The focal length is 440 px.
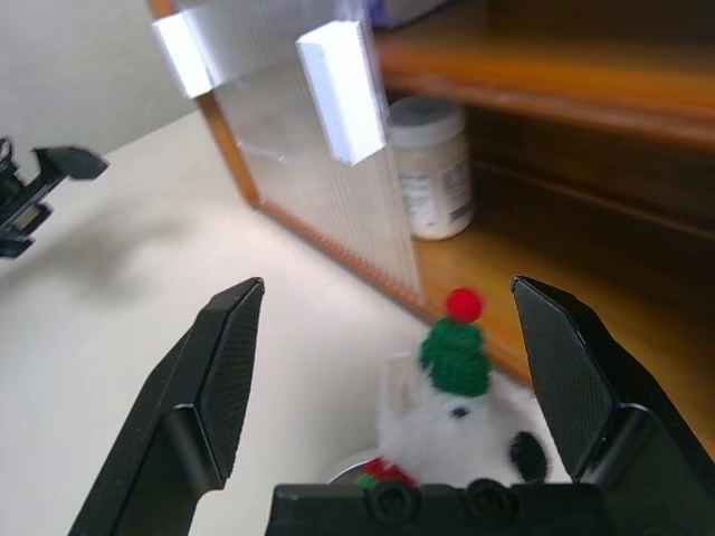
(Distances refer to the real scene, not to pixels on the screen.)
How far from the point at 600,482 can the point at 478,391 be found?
0.086 meters

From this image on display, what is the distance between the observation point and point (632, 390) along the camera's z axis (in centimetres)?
6.8

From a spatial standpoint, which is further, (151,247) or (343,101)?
(151,247)

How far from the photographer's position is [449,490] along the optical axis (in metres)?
0.063

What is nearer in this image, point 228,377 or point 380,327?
point 228,377

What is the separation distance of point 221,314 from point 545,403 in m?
0.069

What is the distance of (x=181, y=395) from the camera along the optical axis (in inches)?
2.73

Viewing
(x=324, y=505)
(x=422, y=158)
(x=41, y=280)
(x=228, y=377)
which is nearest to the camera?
(x=324, y=505)

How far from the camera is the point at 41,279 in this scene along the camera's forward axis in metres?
0.446

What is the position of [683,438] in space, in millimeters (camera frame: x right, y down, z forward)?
(47, 25, 62)

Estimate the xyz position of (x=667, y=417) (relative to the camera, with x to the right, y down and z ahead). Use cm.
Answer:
(4.7, 2.2, 6.5)

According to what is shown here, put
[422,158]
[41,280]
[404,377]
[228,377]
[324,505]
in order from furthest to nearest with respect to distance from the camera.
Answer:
[41,280], [422,158], [404,377], [228,377], [324,505]

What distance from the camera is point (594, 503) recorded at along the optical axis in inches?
2.39

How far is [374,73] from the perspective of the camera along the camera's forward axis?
19.4 centimetres

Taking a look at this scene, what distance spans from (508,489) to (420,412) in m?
0.101

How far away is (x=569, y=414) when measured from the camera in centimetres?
8.0

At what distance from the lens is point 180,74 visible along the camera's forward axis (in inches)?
13.48

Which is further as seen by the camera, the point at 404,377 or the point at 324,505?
the point at 404,377

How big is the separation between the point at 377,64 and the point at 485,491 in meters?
0.182

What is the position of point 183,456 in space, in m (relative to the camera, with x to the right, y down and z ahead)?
(-0.028, 0.031, 0.071)

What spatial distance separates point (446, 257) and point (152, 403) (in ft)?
0.885

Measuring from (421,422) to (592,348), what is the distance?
95 mm

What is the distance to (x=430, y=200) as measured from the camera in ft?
1.037
